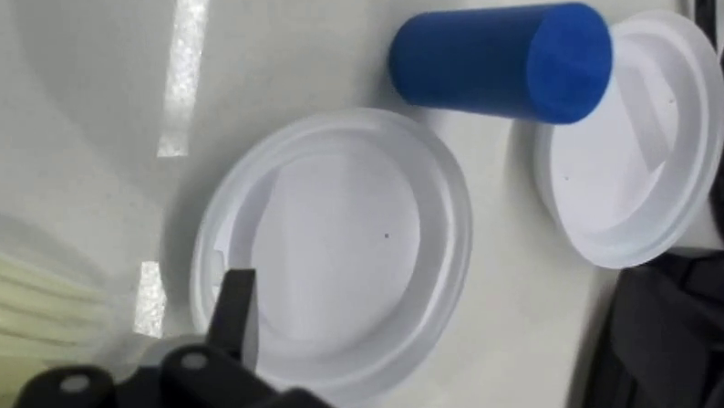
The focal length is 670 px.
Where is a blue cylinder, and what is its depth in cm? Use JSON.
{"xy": [515, 61], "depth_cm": 16.1}
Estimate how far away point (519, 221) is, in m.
0.25
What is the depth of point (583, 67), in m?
0.16
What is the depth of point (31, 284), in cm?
17.4
